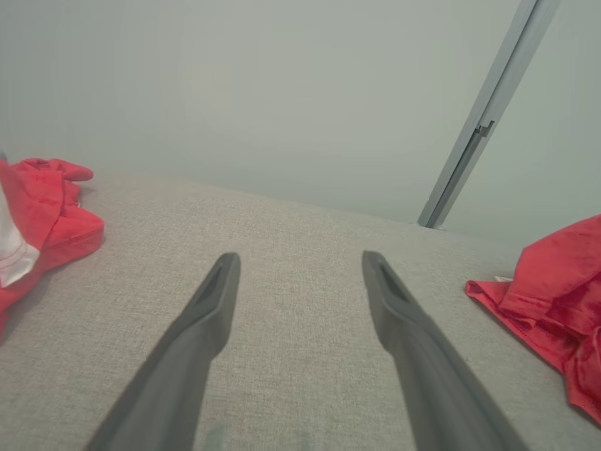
Pick the nearer of the surface at (x=125, y=77) and the surface at (x=352, y=202).
Answer: surface at (x=125, y=77)
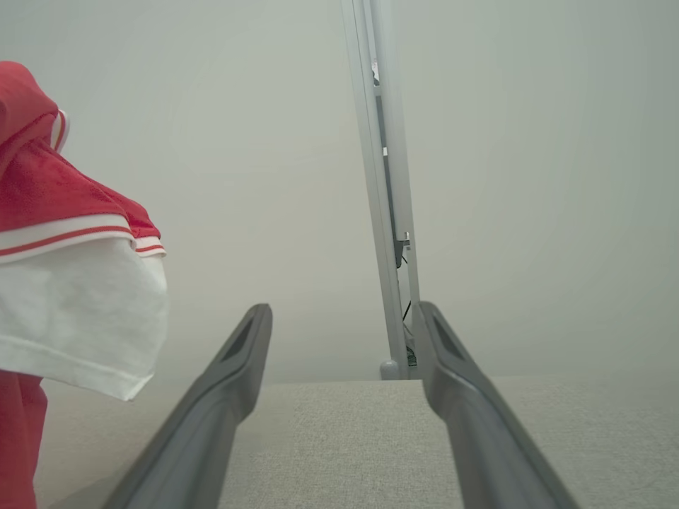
Pick the nearer of the surface at (x=527, y=95) and the surface at (x=421, y=451).
Answer: surface at (x=421, y=451)
